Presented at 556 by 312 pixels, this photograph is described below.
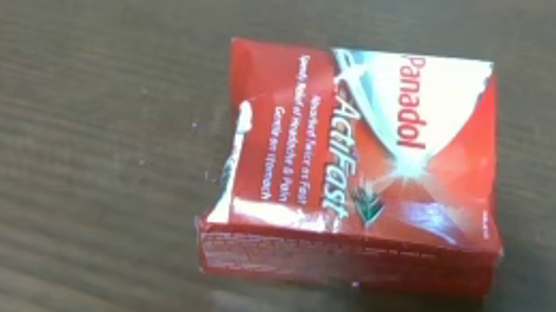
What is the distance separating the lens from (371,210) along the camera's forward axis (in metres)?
0.190

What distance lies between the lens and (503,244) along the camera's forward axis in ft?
0.707

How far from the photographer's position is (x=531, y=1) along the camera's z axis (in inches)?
10.91

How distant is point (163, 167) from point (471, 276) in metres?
0.107

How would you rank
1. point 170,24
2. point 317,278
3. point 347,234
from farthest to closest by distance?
point 170,24, point 317,278, point 347,234

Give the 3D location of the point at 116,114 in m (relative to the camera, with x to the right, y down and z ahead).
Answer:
(-0.054, -0.014, 0.253)

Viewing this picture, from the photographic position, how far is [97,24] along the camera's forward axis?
277 millimetres

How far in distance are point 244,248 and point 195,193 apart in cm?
4.0

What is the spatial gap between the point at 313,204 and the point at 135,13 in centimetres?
12.8

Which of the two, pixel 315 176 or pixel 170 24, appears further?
pixel 170 24

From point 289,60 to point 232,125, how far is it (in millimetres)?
37

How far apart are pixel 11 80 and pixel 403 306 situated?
0.521 ft

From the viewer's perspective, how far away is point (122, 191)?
235 mm

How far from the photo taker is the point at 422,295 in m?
0.208

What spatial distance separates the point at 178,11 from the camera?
280 millimetres

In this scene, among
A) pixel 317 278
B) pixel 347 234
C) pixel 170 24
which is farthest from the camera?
pixel 170 24

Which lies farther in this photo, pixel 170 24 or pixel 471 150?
pixel 170 24

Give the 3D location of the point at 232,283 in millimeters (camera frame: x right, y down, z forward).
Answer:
(-13, 38, 214)

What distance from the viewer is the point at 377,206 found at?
0.191 meters

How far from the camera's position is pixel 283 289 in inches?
8.36

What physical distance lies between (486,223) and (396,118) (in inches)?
1.63

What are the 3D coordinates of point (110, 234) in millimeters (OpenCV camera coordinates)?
(-50, 24, 226)

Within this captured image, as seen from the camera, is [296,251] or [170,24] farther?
[170,24]
